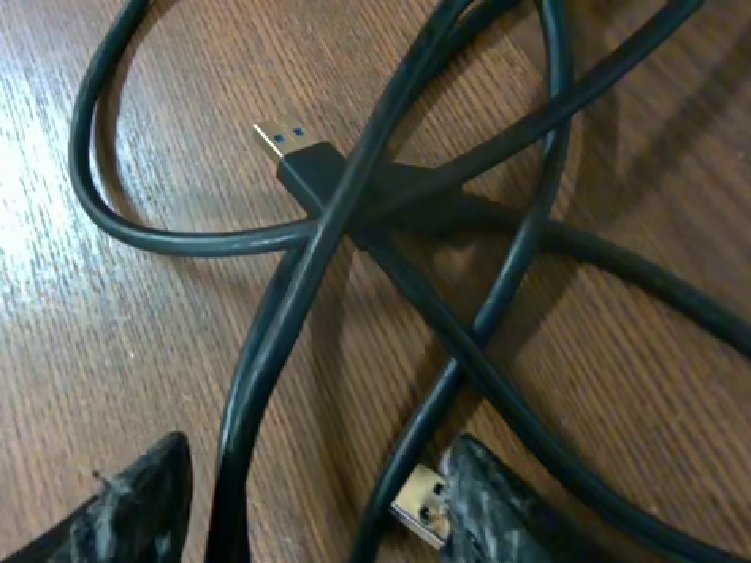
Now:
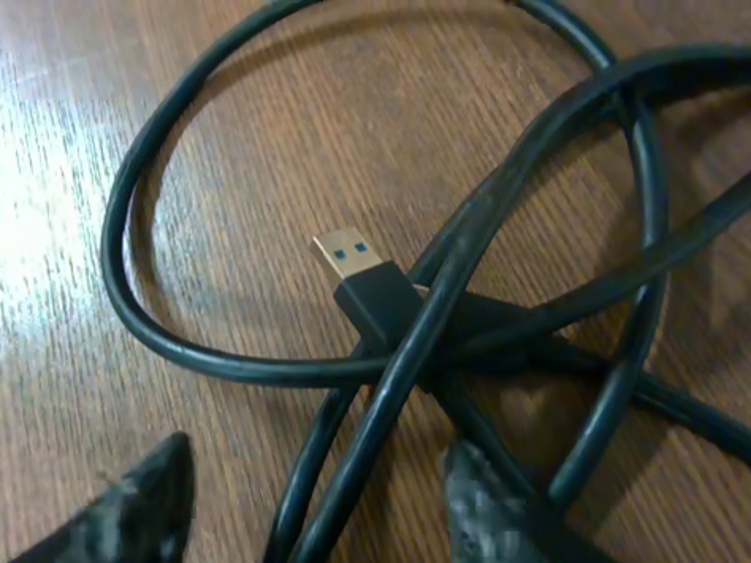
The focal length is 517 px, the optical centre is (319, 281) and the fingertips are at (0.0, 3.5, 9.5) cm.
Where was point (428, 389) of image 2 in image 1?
[363, 247]
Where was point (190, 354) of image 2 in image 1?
[154, 238]
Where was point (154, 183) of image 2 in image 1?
[113, 100]
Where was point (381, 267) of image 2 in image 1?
[317, 146]
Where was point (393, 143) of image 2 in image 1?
[331, 41]
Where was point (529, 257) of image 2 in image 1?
[457, 132]
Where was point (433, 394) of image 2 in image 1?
[369, 253]
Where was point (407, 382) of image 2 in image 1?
[336, 233]
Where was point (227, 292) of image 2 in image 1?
[188, 191]
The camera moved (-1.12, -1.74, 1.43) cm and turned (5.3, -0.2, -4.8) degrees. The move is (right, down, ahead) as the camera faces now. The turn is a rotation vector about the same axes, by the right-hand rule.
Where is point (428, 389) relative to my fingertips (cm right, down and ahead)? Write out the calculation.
Same point in image 1: (363, 247)
Lens distortion: small
Corrected for the turn = (363, 247) rotated by (-5.3, 0.2, 4.8) degrees = (365, 299)
Parallax in y = 299 - 389 = -90 px
Pixels from centre = 299 - 281 = 18 px
Depth = (focal length * move down - pixels from centre * move ahead) / parallax = (517 * (-1.74) - 18 * 1.43) / (-90) = (-899.58 - 25.74) / (-90) = -925.32 / (-90) = 10.3 cm
Right of the camera = (x - centre x) * depth / focal length = (428 - 319) * 10.3 / 517 = 2.2 cm
Down from the camera = (y - centre y) * depth / focal length = (389 - 281) * 10.3 / 517 = 2.2 cm
Offset = (right, down, depth) - fingertips = (2.2, 2.2, 10.3) - (0.0, 3.5, 9.5) = (2.2, -1.3, 0.8) cm
If I closed now, would that point be between the fingertips? maybe
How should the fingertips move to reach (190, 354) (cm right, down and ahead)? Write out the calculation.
Same point in image 1: (154, 238)
Lens distortion: small
Corrected for the turn = (154, 238) rotated by (-5.3, 0.2, 4.8) degrees = (159, 272)
Parallax in y = 272 - 354 = -82 px
Pixels from centre = 272 - 281 = -9 px
Depth = (focal length * move down - pixels from centre * move ahead) / parallax = (517 * (-1.74) - (-9) * 1.43) / (-82) = (-899.58 - (-12.87)) / (-82) = -886.71 / (-82) = 10.8 cm
Right of the camera = (x - centre x) * depth / focal length = (190 - 319) * 10.8 / 517 = -2.7 cm
Down from the camera = (y - centre y) * depth / focal length = (354 - 281) * 10.8 / 517 = 1.5 cm
Offset = (right, down, depth) - fingertips = (-2.7, 1.5, 10.8) - (0.0, 3.5, 9.5) = (-2.7, -2.0, 1.3) cm
If I closed now, would that point be between the fingertips? no
